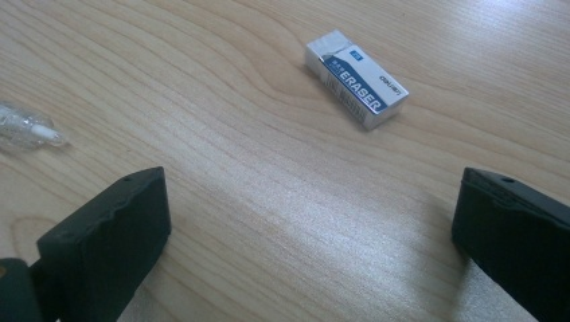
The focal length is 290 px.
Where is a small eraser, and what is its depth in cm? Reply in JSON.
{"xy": [371, 93], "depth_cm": 10.9}
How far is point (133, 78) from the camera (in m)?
0.13
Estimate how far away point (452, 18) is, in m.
0.14
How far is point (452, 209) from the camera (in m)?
0.10
